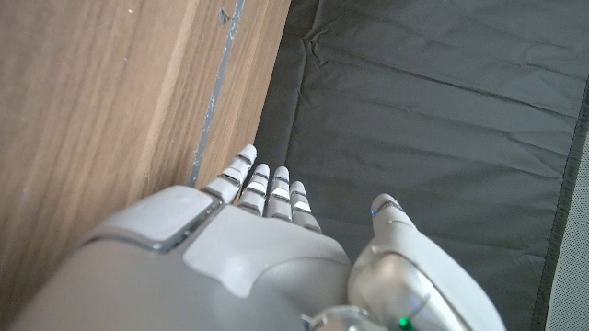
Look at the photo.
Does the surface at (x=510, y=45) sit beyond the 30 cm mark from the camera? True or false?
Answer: True.
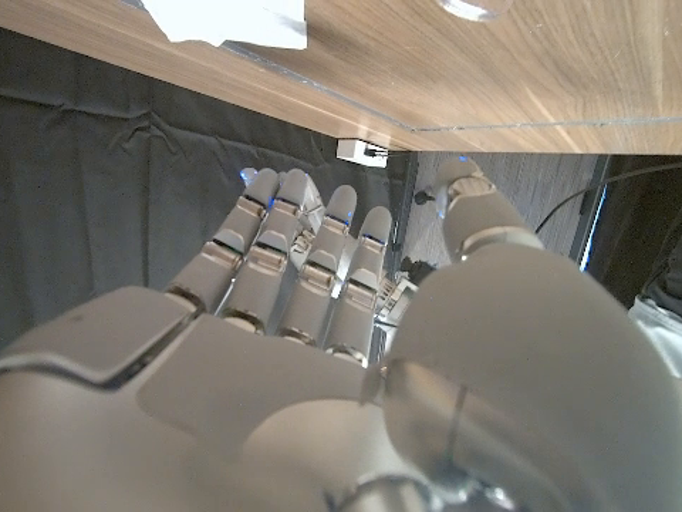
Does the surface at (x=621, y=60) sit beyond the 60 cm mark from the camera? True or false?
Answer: False.
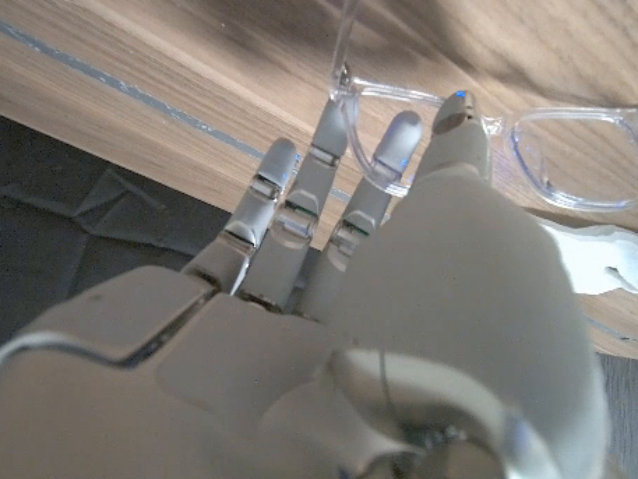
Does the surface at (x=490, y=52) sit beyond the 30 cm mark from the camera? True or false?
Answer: False.
